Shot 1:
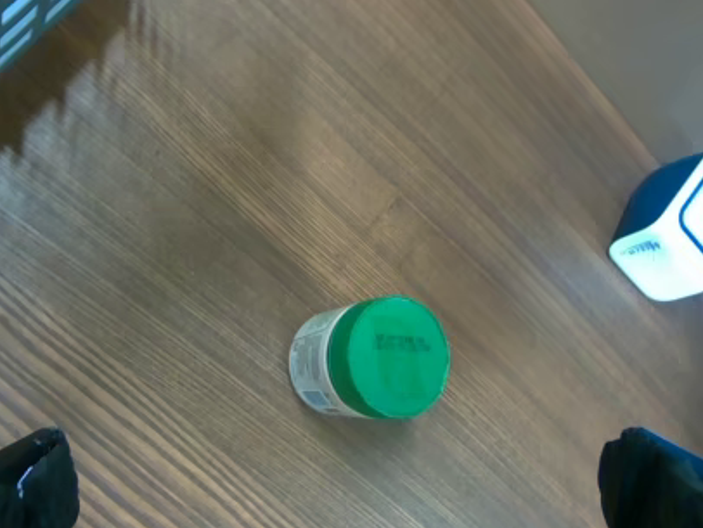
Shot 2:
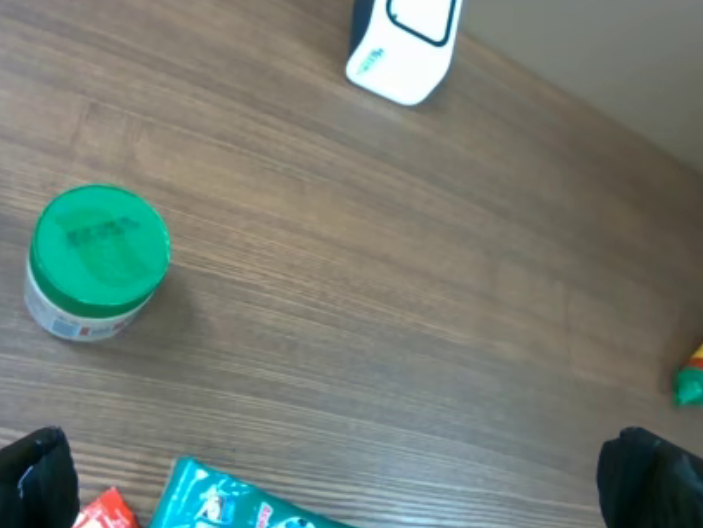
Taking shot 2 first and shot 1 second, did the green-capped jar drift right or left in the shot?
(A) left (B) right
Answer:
B
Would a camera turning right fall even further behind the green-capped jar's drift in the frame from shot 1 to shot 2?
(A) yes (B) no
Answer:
A
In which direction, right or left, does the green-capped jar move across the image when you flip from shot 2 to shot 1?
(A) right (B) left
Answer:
A
